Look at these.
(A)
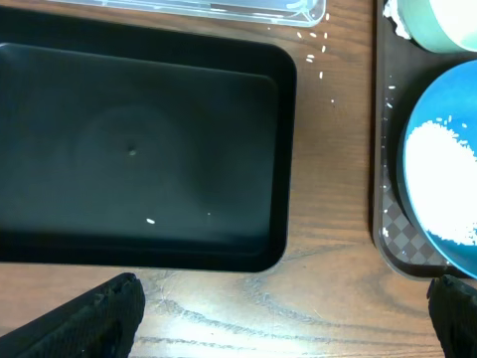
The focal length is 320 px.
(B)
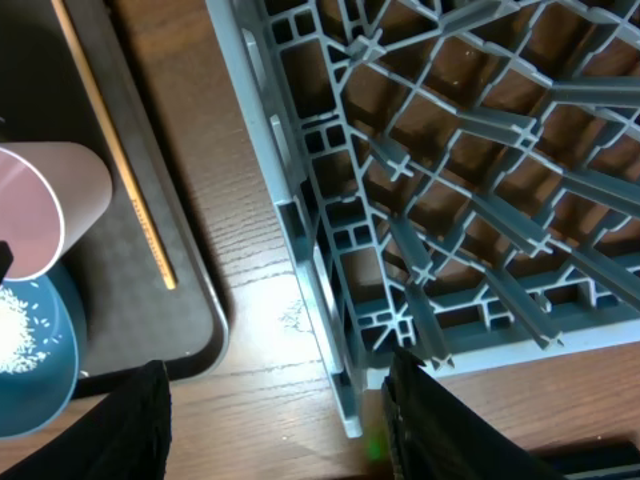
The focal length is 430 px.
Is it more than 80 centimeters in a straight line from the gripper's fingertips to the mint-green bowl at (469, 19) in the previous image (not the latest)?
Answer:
No
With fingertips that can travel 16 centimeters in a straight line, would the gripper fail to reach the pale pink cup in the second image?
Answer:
Yes
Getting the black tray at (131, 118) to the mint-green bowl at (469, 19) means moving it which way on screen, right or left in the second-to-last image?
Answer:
Right
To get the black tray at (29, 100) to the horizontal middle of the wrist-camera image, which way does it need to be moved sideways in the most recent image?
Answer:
Right
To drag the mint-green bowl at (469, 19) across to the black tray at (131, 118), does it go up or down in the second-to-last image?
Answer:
Down
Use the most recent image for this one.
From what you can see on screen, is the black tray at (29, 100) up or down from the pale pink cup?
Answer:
Up
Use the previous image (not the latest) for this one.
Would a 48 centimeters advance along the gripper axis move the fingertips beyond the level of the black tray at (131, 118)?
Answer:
Yes
